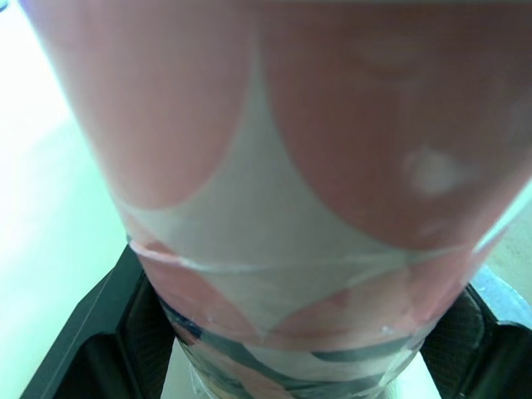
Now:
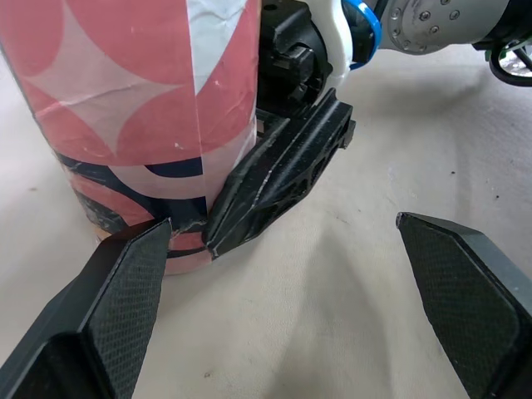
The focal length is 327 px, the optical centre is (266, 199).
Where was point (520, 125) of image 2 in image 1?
out of view
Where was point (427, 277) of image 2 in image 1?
on the gripper
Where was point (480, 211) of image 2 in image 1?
out of view
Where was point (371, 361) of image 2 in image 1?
out of view
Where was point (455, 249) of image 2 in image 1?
on the gripper
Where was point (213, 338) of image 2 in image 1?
out of view
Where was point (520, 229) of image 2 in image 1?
out of view
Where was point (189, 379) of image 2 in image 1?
out of view
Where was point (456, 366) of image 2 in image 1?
on the gripper
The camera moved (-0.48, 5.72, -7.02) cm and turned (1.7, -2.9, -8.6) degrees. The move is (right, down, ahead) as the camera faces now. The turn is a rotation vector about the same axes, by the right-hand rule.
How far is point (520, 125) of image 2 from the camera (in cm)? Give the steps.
In image 1: out of view, so can't triangulate
Depth ≈ 20.1 cm
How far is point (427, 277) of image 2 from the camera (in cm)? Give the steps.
In image 1: it moves with the camera, so can't triangulate
Depth ≈ 8.6 cm
